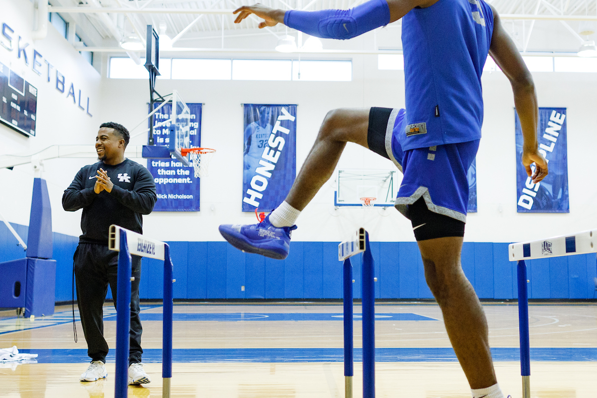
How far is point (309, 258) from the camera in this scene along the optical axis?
17668 mm

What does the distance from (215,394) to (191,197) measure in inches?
561

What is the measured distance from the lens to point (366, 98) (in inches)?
705

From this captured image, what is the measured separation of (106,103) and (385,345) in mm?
13461

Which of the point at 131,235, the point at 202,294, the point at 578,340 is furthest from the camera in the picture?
the point at 202,294

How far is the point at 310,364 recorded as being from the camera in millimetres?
5254

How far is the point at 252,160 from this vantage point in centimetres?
1794

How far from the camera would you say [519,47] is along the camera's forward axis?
18.4 m

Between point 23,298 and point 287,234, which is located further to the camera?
point 23,298

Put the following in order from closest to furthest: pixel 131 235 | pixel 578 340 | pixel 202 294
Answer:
1. pixel 131 235
2. pixel 578 340
3. pixel 202 294

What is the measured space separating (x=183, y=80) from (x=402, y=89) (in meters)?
5.54

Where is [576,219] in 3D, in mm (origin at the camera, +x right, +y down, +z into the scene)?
(6657, 489, 18054)

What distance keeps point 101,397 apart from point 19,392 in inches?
18.6

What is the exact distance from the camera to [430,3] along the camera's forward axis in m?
2.29

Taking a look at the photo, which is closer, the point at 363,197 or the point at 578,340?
the point at 578,340

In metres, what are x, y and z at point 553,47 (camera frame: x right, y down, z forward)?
(6.33, -3.74, 18.39)

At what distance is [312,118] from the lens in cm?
1798

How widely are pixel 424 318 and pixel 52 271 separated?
17.6 feet

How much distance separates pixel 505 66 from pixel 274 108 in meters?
15.6

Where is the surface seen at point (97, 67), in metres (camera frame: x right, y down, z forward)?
(-4.87, -3.20, 18.28)

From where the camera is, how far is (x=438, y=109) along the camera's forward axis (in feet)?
7.50

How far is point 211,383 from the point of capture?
422cm

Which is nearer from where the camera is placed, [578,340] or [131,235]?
[131,235]
